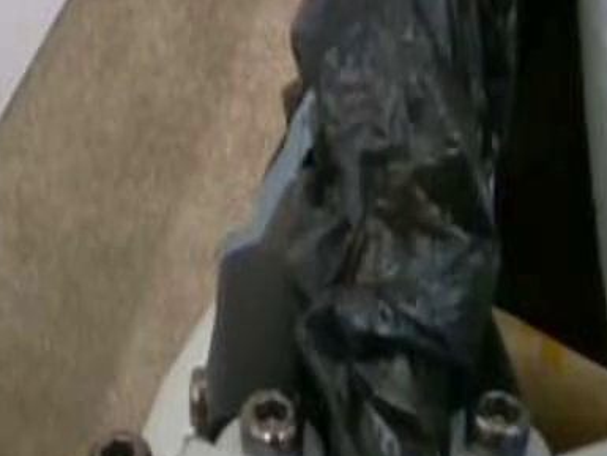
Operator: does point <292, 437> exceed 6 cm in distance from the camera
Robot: Yes.
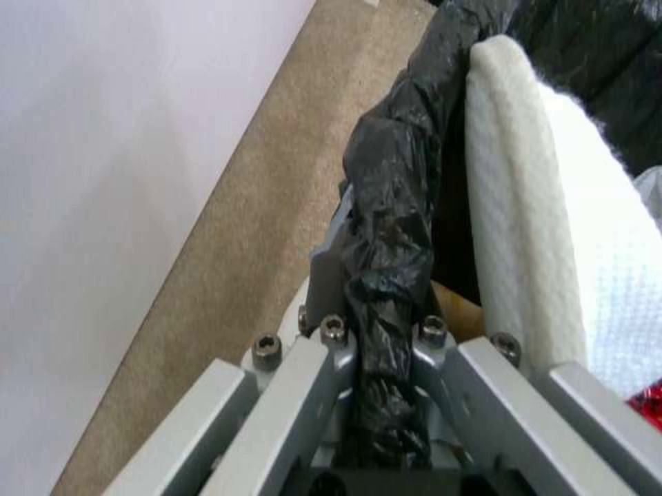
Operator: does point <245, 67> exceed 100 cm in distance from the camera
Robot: No.
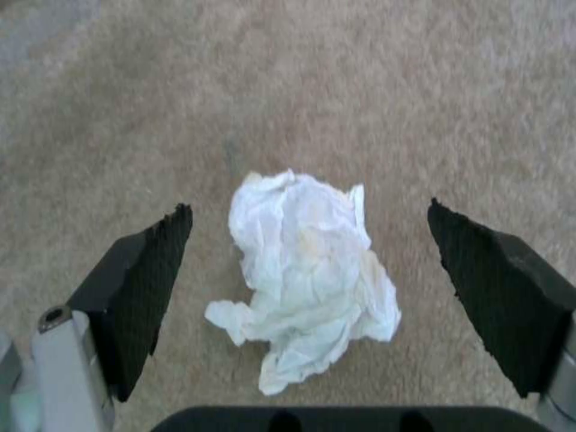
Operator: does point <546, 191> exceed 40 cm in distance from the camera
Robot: No.
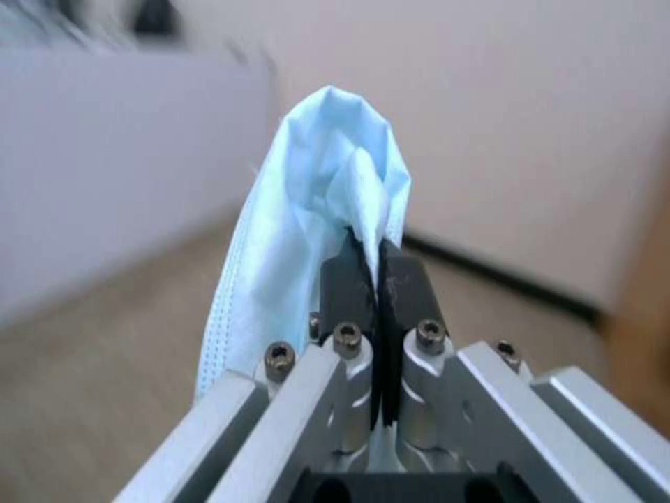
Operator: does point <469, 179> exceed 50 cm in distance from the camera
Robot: Yes.
